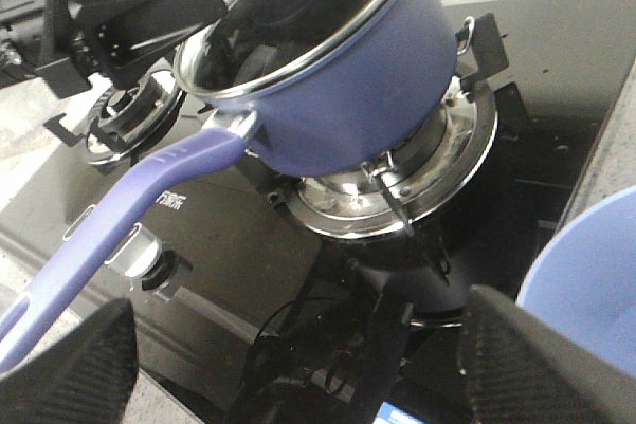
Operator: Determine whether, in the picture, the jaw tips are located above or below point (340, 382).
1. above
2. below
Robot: 1.
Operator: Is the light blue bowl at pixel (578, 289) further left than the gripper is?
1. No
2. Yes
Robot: 1.
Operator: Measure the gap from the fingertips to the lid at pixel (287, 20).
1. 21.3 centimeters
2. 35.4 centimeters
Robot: 1.
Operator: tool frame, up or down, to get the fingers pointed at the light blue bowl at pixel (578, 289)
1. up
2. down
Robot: 2.
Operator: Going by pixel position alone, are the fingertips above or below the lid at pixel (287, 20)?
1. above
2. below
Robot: 2.
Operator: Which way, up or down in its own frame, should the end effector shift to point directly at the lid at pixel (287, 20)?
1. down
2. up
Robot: 2.
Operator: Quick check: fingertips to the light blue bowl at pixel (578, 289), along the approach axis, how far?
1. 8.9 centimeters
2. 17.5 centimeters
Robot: 1.
